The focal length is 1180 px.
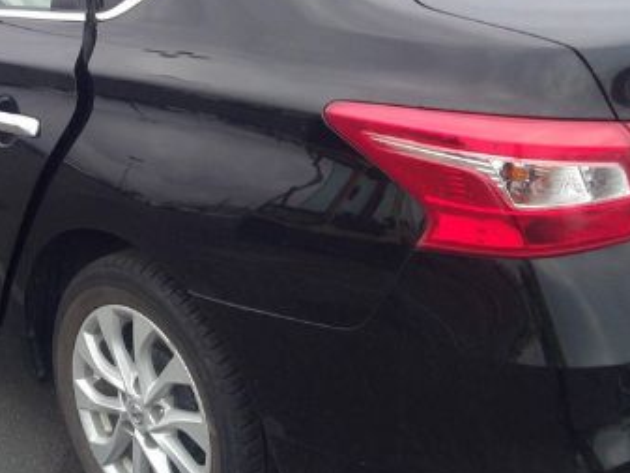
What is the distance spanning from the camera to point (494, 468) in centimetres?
210

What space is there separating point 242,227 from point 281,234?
0.31 feet

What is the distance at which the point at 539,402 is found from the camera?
6.61 ft

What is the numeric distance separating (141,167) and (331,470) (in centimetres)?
72

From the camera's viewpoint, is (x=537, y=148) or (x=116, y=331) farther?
(x=116, y=331)

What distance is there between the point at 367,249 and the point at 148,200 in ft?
1.75

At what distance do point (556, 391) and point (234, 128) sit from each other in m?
0.77

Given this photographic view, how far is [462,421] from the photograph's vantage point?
2.09 meters

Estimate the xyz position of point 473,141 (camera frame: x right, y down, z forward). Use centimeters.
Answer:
(26, -16, 199)

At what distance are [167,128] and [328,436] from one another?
0.69 metres

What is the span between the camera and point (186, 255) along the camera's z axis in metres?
2.36

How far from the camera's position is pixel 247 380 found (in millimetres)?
2374

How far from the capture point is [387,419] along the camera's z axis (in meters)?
2.18

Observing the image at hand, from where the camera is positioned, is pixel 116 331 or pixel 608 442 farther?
pixel 116 331

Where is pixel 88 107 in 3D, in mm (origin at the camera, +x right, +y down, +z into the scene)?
(-494, -281, 2543)

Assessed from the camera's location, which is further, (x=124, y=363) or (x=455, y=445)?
(x=124, y=363)

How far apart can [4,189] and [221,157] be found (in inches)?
29.6

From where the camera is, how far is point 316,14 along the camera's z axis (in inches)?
88.0

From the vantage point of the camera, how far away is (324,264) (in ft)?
7.05

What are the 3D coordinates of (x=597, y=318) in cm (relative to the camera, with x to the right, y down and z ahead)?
(46, 13, 199)

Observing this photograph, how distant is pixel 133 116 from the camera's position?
2.45 metres
